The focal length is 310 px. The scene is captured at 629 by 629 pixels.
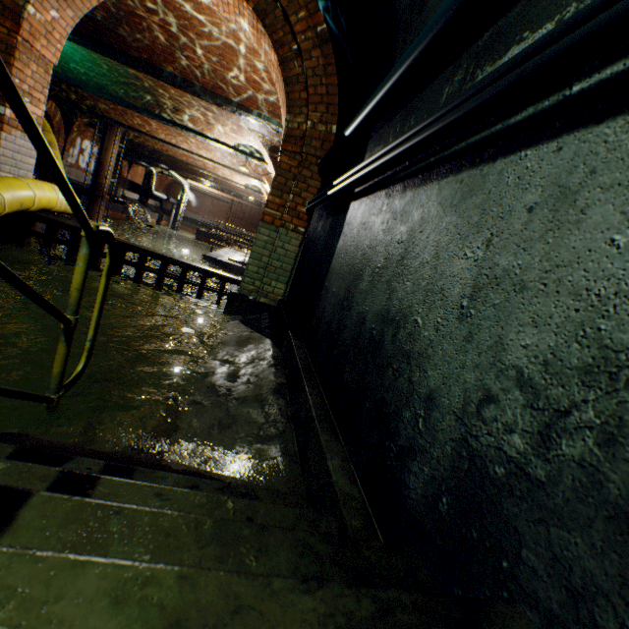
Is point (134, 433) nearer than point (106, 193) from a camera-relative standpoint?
Yes

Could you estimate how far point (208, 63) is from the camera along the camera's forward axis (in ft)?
24.2

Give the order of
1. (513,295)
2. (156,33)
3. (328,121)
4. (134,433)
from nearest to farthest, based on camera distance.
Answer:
1. (513,295)
2. (134,433)
3. (328,121)
4. (156,33)

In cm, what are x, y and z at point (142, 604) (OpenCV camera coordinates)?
(-20, 34, 37)

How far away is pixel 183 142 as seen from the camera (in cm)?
1664

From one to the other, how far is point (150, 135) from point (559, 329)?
69.0 feet

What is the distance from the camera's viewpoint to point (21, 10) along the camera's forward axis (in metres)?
3.55

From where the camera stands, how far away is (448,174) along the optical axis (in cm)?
121

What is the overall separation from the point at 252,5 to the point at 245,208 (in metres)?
35.0

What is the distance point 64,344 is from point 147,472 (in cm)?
96

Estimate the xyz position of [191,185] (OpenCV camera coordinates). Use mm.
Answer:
(-15504, -16245, 39531)

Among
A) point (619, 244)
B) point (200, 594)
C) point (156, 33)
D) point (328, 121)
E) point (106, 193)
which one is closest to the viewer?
point (200, 594)

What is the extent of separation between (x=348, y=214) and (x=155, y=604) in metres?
2.50

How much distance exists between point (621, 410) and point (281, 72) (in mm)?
4981

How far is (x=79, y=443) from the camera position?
1532 millimetres

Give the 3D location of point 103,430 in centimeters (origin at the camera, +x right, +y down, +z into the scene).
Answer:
(-115, 64, 171)

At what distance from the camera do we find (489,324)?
80 cm

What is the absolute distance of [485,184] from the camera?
0.98 meters

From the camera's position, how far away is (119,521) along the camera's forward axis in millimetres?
622

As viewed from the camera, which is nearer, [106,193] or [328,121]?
[328,121]

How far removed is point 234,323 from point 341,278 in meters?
2.40

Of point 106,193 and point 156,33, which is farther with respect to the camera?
point 106,193

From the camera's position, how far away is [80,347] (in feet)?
9.20
